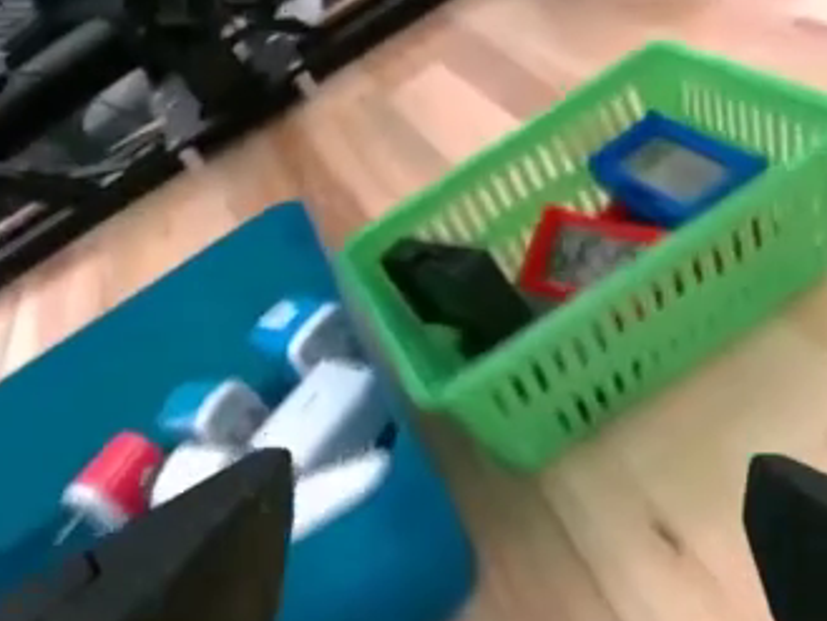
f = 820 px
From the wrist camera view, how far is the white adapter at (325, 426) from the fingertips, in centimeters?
19.4 centimeters
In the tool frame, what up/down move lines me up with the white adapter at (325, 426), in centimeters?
7.4 centimeters down
